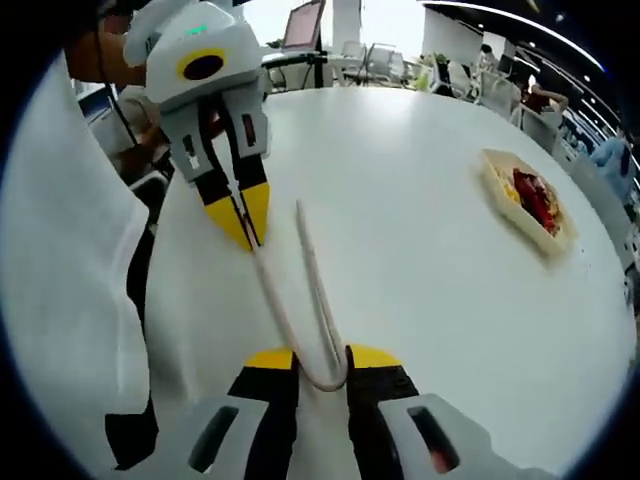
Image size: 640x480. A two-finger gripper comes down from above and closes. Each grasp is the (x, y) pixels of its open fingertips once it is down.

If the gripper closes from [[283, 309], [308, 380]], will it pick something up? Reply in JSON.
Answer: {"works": false, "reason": "slips"}

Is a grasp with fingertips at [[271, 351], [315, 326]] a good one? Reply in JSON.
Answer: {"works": true}

